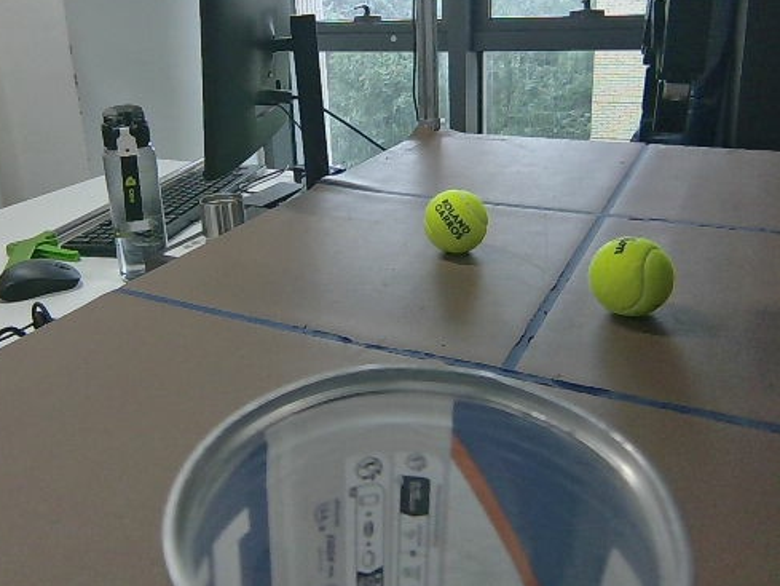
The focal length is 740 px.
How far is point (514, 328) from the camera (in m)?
0.622
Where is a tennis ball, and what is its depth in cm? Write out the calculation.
Position in the image: (630, 270)
Edge pixels: (589, 276), (673, 276)
Size in pixels = 673 − 589 = 84 px
Actual size ≈ 6.6 cm
Distance from the camera = focal length × actual size ÷ size in pixels = 740 × 6.6 ÷ 84 = 58.1 cm
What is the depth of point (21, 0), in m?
2.204
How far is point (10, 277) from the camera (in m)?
0.981
